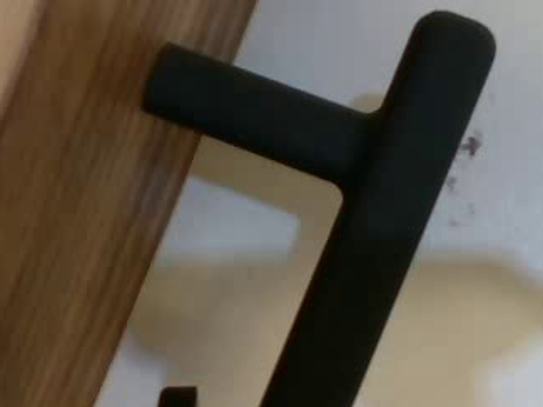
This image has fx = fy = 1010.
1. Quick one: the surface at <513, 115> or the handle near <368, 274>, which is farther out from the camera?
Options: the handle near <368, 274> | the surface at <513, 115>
the surface at <513, 115>
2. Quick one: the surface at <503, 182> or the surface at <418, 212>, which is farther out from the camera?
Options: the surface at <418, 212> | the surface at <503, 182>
the surface at <503, 182>
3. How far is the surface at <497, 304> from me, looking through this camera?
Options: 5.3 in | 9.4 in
9.4 in
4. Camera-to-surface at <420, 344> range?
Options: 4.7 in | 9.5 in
9.5 in
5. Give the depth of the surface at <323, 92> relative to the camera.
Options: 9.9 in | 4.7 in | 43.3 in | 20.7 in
9.9 in
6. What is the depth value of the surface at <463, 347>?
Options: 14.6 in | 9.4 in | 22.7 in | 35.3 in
9.4 in
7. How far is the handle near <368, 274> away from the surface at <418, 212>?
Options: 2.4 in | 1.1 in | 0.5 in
0.5 in
